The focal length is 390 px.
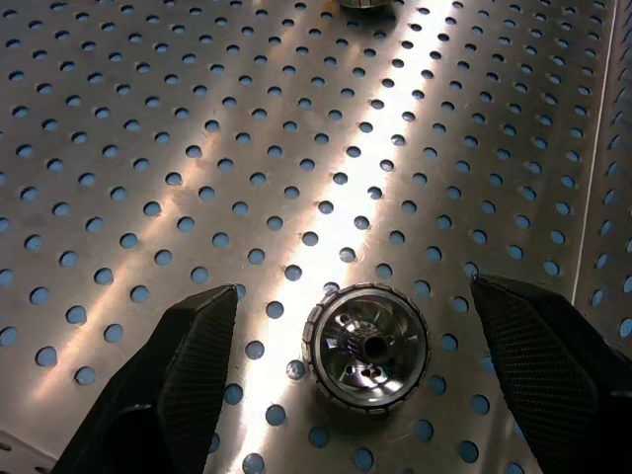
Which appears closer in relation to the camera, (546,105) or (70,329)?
(70,329)

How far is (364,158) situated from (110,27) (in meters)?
0.148

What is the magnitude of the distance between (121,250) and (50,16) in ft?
0.461

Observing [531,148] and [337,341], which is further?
[531,148]

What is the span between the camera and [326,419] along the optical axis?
0.124 meters

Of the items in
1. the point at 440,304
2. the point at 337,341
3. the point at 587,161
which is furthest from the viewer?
the point at 587,161

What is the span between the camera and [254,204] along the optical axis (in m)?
0.156

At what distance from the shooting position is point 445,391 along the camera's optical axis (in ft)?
0.428

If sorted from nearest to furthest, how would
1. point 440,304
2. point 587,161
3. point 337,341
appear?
point 337,341 < point 440,304 < point 587,161

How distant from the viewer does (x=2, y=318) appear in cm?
13.0

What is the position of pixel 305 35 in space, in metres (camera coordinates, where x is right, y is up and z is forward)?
(-0.006, 0.106, 0.199)

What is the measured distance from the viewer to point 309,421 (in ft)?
0.406

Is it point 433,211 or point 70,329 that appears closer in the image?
point 70,329

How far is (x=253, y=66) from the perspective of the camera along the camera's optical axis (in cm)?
18.8

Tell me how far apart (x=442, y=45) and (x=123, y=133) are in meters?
0.166

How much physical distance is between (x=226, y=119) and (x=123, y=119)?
0.145 ft

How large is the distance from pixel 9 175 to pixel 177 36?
101 mm

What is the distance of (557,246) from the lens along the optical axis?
6.30 inches

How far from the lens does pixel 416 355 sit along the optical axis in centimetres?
11.0

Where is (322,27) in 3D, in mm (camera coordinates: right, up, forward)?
(3, 112, 203)

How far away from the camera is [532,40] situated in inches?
8.40

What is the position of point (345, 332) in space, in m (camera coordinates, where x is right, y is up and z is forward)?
(0.008, -0.027, 0.113)

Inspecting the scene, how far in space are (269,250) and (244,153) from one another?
46 millimetres
